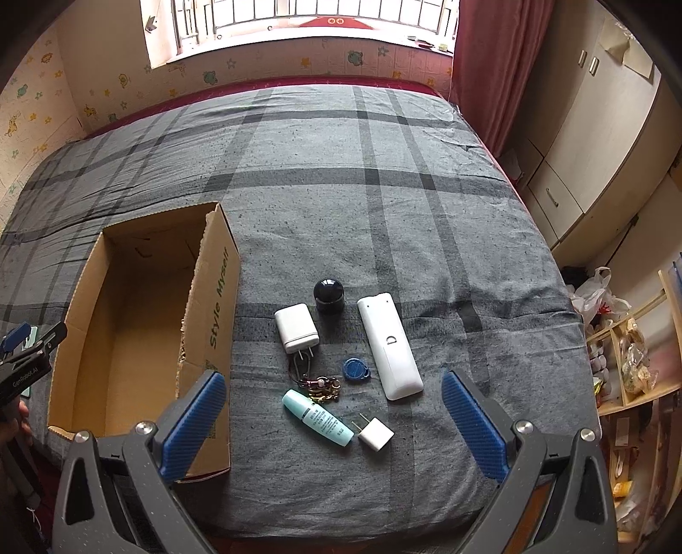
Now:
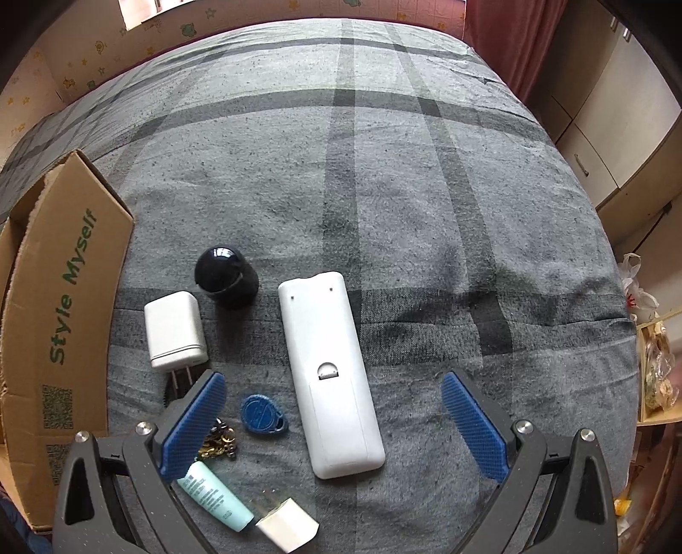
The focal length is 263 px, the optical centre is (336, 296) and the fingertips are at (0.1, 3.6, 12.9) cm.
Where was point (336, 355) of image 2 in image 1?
[394, 333]
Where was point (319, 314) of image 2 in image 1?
[383, 314]
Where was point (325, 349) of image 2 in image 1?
[388, 331]
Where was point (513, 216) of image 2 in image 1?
[481, 256]
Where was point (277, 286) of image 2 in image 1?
[356, 301]
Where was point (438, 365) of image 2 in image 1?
[443, 337]
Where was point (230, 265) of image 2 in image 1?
[336, 288]
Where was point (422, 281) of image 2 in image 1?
[430, 296]
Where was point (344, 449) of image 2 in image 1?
[404, 377]
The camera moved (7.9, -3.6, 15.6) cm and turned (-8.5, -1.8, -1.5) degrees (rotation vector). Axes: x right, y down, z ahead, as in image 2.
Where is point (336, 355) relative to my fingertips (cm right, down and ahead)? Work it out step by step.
In image 1: (394, 333)
Lens distortion: small
With the camera's turn undone = (394, 333) rotated by (8.5, 1.8, 1.5) degrees = (402, 295)
Disparity in x = 402 - 336 = 66 px
Pixels from centre = 402 - 336 = 66 px
Depth = (focal length * move right - pixels from centre * move ahead) / disparity = (263 * 7.9 - 66 * 15.6) / 66 = (2077.7 - 1029.6) / 66 = 1048.1 / 66 = 15.9 cm
Right of the camera = (x - centre x) * depth / focal length = (336 - 336) * 15.9 / 263 = 0.0 cm
Down from the camera = (y - centre y) * depth / focal length = (355 - 296) * 15.9 / 263 = 3.6 cm
From the fingertips = (right, down, depth) - fingertips = (0.0, 3.6, 15.9) - (0.1, 3.6, 12.9) = (-0.1, 0.0, 3.0) cm
Is that point where the fingertips would close? no
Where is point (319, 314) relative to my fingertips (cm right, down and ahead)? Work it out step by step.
In image 1: (383, 314)
Lens distortion: small
With the camera's turn undone = (383, 314) rotated by (8.5, 1.8, 1.5) degrees = (392, 276)
Disparity in x = 392 - 319 = 73 px
Pixels from centre = 392 - 336 = 56 px
Depth = (focal length * move right - pixels from centre * move ahead) / disparity = (263 * 7.9 - 56 * 15.6) / 73 = (2077.7 - 873.6) / 73 = 1204.1 / 73 = 16.5 cm
Right of the camera = (x - centre x) * depth / focal length = (319 - 336) * 16.5 / 263 = -1.1 cm
Down from the camera = (y - centre y) * depth / focal length = (314 - 296) * 16.5 / 263 = 1.1 cm
From the fingertips = (right, down, depth) - fingertips = (-1.1, 1.1, 16.5) - (0.1, 3.6, 12.9) = (-1.2, -2.5, 3.6) cm
Is that point where the fingertips would close? no
